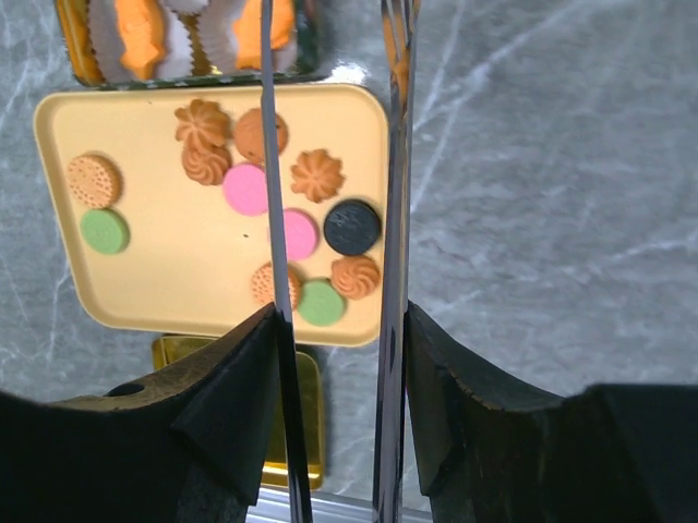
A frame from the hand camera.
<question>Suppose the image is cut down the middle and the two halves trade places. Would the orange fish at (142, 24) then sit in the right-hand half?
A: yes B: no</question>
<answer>A</answer>
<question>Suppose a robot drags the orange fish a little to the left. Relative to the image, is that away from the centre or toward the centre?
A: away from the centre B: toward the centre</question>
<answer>A</answer>
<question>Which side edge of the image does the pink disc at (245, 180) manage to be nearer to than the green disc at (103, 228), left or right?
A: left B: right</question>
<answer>B</answer>
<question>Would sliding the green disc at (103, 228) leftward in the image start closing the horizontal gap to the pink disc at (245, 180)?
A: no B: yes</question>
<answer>A</answer>
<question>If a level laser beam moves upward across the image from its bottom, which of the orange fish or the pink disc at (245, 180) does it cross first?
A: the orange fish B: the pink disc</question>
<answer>B</answer>
